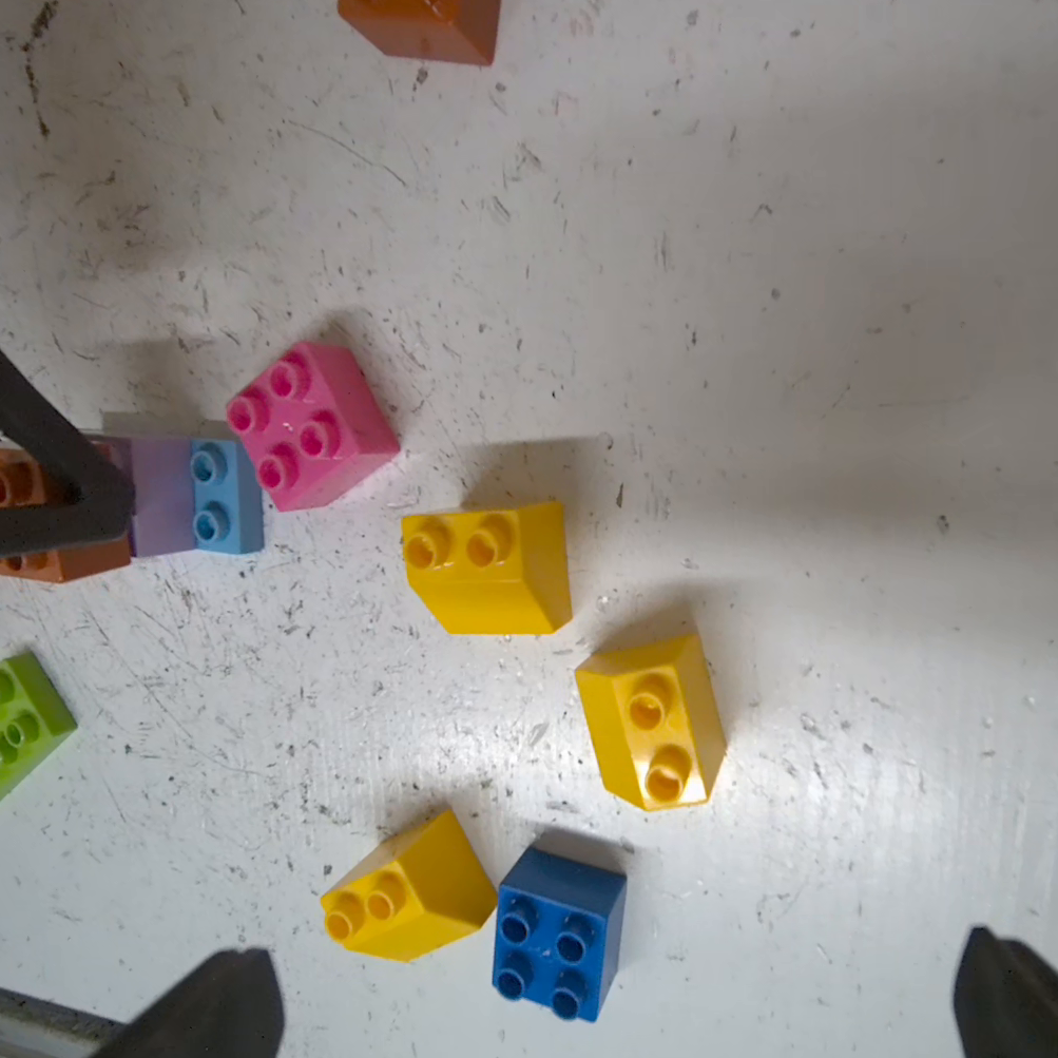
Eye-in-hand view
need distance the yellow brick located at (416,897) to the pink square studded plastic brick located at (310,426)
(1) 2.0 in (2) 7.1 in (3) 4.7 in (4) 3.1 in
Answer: (3)
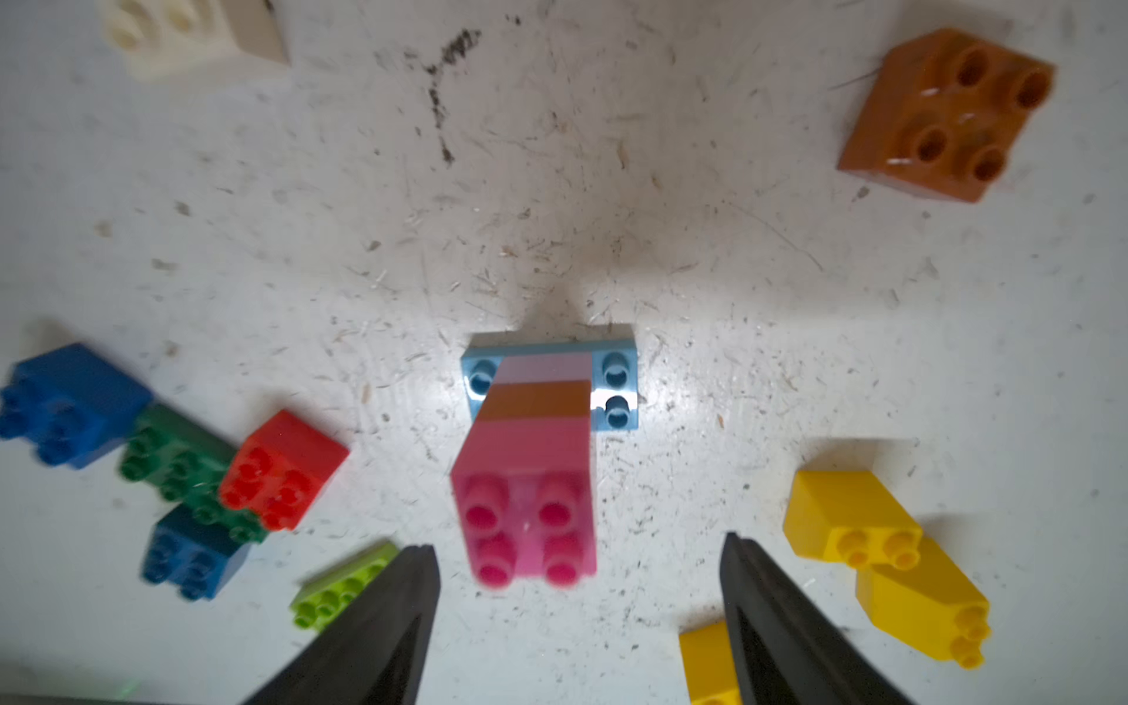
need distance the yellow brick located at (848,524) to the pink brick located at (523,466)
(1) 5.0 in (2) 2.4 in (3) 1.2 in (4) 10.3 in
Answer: (1)
